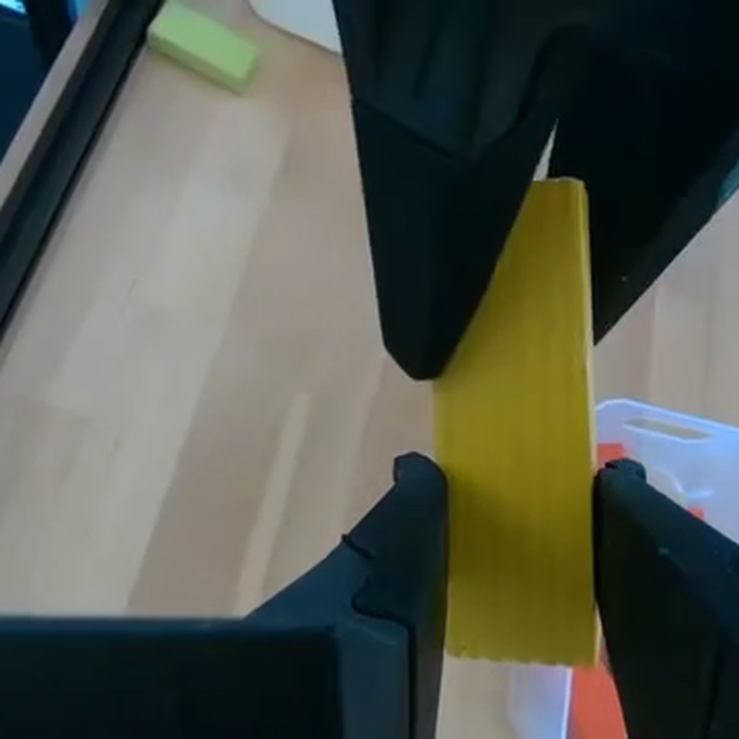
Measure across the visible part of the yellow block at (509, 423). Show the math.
Real size ≈ 2.4 cm
Edge pixels: (437, 425), (593, 421)
Apparent size = √((593 - 437)² + (425 - 421)²) = 156 px
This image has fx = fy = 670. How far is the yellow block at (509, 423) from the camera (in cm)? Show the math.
Depth = focal length · real size / apparent size = 670 · 2.4 / 156 = 10.3 cm
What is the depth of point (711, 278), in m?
0.539
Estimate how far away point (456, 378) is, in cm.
10.5
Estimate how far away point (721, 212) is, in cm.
56.7
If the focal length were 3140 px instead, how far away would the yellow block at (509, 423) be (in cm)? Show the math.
Depth = focal length · real size / apparent size = 3140 · 2.4 / 156 = 48.3 cm
